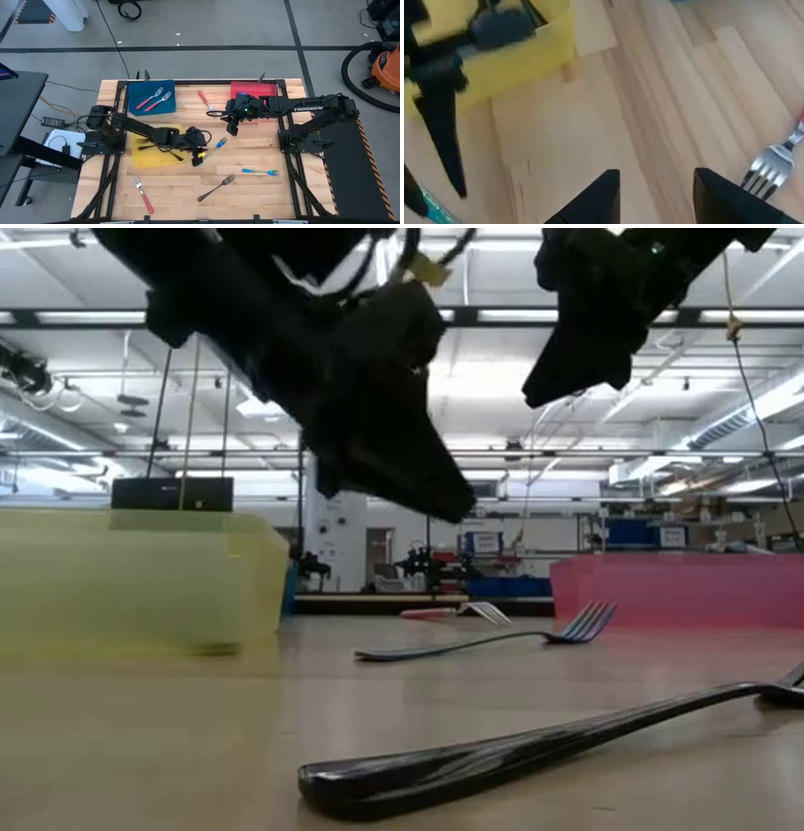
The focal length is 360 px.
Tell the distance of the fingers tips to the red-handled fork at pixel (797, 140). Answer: Approx. 23.3 centimetres.
